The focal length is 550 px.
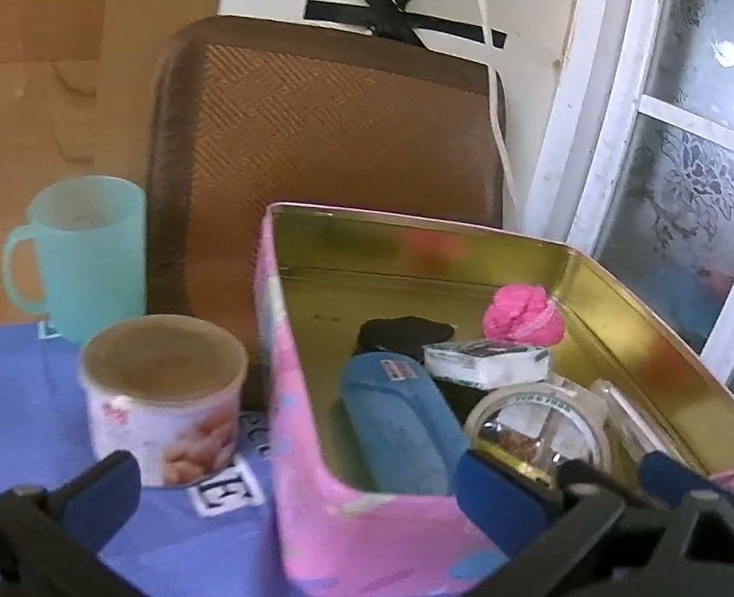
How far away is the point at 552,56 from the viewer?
1.822 ft

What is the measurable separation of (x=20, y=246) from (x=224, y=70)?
195mm

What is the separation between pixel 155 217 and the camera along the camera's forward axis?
0.388 meters

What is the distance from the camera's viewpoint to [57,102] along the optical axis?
0.332 meters

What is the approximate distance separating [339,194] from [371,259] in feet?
0.204

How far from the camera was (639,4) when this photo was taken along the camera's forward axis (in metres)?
0.501

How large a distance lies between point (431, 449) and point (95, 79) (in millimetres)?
338

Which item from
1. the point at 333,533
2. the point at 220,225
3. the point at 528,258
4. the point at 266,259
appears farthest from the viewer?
the point at 528,258

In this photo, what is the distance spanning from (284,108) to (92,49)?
6.13 inches

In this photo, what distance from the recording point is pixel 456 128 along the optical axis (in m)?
0.485

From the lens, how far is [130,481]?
11.4 cm

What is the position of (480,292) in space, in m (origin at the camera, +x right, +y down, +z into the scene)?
(0.104, -0.005, 0.489)

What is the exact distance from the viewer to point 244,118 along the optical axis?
15.31 inches

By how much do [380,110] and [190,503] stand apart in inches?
13.51

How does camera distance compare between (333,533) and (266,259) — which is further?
(266,259)

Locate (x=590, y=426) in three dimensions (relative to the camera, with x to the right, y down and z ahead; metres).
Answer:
(0.131, 0.072, 0.290)

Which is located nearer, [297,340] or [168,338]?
[168,338]

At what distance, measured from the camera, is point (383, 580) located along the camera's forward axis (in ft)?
0.620

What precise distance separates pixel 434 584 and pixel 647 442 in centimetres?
17.3

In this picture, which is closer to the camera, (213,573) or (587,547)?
(587,547)

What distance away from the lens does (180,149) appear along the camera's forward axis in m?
0.377

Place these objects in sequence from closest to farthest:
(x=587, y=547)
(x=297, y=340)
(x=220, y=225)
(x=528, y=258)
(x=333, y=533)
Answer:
(x=587, y=547) → (x=333, y=533) → (x=297, y=340) → (x=220, y=225) → (x=528, y=258)

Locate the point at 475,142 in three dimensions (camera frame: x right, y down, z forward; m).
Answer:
(0.106, -0.150, 0.503)
